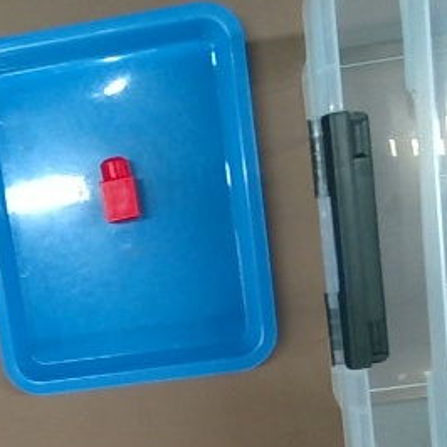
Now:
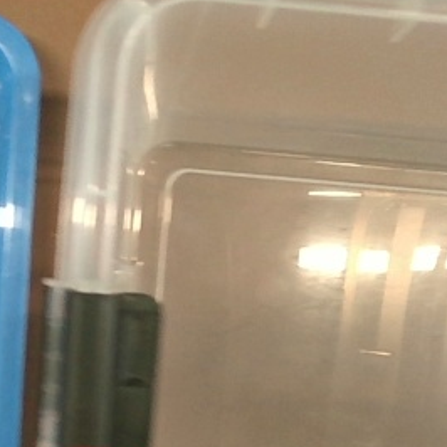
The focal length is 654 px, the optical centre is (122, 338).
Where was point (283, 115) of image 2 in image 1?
[397, 14]
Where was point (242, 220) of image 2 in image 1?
[375, 90]
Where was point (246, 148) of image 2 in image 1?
[370, 44]
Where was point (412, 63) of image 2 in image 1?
out of view
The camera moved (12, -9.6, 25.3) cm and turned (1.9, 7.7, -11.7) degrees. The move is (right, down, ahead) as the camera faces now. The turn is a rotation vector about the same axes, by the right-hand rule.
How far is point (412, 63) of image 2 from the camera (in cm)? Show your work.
Same point in image 1: out of view, so can't triangulate
Estimated depth ≈ 22.5 cm
